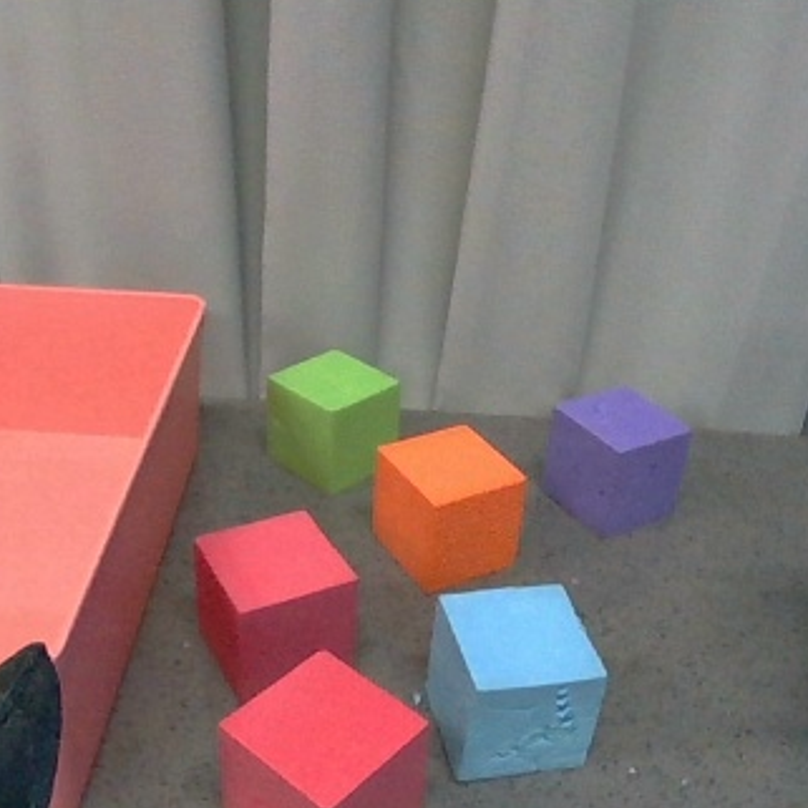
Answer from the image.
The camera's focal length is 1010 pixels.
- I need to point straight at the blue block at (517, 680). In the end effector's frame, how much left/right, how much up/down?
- Aligning the claw with the blue block at (517, 680) in the end effector's frame takes 4.9 centimetres to the right and 20.2 centimetres down.
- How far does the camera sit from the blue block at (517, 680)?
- That's 41.5 centimetres.
